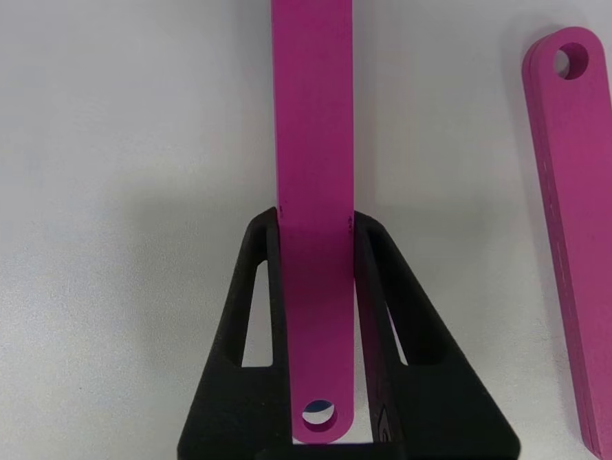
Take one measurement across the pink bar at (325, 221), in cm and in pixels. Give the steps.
Actual span ≈ 1.9 cm
Edge pixels: (278, 222), (354, 221)
Span in the image = √((354 - 278)² + (222 - 221)²) = 76 px
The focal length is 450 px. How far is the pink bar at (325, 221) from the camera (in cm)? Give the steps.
Distance = focal length × actual span / span in the image = 450 × 1.9 / 76 = 11.2 cm
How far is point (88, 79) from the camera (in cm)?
11.9
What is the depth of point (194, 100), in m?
0.120
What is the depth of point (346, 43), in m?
0.101
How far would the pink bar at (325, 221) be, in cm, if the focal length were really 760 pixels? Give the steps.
Distance = focal length × actual span / span in the image = 760 × 1.9 / 76 = 19.0 cm
